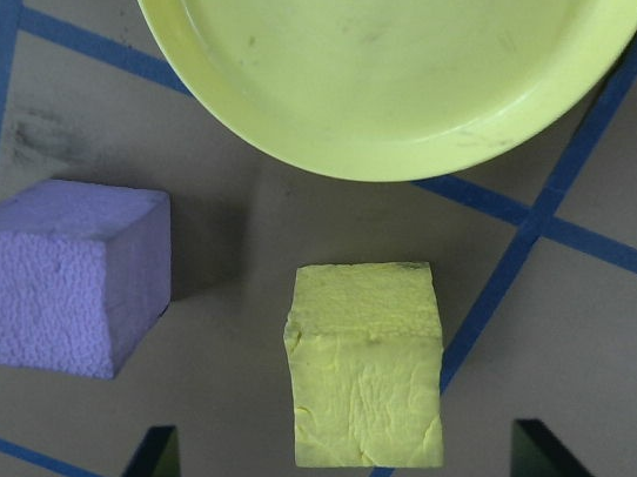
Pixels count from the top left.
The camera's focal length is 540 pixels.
<question>i need the depth for the yellow block at [367, 364]</question>
<answer>19.8 centimeters.</answer>
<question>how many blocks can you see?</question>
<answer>Two blocks</answer>
<question>If I'm looking through this camera, how far away is the spot at [323, 368]?</question>
<answer>20.0 centimeters.</answer>
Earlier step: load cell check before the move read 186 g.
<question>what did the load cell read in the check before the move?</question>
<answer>The load cell read 186 g.</answer>
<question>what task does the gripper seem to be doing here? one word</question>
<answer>Grasping</answer>
<question>depth of the purple block at [66, 276]</question>
<answer>19.1 centimeters.</answer>
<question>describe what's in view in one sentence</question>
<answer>A yellow block and a purple block sit near a yellow plate on a grey surface marked with blue lines, with dark gripper tips at the bottom edge.</answer>
